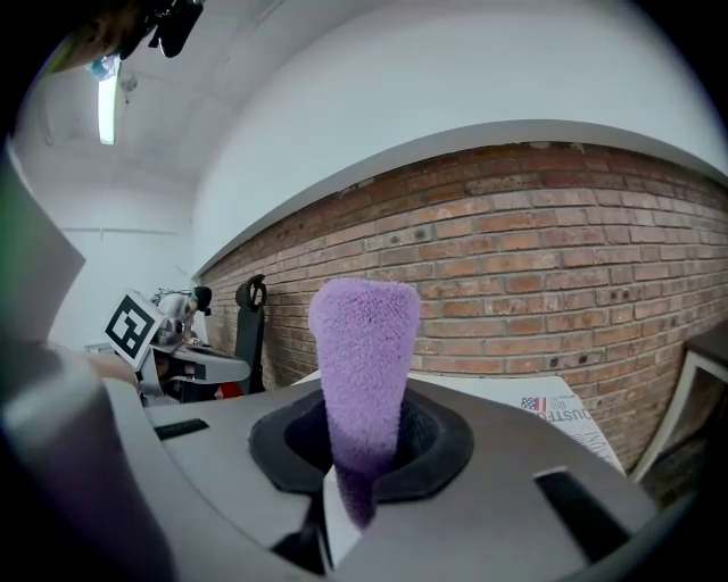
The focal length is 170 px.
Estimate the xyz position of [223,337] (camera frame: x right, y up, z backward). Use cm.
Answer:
(-152.9, -50.5, -150.2)

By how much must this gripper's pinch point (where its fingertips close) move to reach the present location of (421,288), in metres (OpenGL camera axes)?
(0.180, 0.059, -0.412)

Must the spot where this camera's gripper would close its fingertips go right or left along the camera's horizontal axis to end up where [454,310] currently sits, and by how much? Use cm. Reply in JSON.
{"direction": "right", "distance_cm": 26.9}

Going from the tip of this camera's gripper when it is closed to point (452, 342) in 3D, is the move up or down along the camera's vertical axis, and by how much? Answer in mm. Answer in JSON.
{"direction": "down", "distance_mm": 107}

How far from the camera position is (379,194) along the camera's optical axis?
0.57 metres

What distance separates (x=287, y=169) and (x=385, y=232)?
0.50 meters

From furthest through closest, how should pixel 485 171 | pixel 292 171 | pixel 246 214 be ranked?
pixel 246 214 > pixel 292 171 > pixel 485 171

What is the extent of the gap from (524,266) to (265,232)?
1232 mm

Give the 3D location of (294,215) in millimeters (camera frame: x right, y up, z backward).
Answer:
(-366, 382, -797)

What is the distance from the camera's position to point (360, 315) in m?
0.06

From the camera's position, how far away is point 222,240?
100.0cm

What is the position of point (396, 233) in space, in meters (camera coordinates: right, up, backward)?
(0.102, 0.188, -0.549)

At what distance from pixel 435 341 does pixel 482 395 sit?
20.6cm

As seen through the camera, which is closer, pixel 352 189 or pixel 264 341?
pixel 352 189

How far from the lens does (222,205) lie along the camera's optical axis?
98.2 cm

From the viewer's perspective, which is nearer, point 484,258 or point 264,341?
point 484,258

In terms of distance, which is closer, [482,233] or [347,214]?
[482,233]

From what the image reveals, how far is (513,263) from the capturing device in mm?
384

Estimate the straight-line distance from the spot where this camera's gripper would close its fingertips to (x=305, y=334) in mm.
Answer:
759

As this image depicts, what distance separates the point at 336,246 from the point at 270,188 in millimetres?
435

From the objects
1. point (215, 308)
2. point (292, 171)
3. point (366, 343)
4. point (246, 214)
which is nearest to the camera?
point (366, 343)

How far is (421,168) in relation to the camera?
0.49 m

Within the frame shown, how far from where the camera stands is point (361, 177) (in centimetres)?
53.0

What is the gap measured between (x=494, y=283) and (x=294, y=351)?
0.93m

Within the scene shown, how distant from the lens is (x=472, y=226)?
1.421 feet

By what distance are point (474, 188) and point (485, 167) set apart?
8.0cm

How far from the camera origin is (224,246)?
38.98 inches
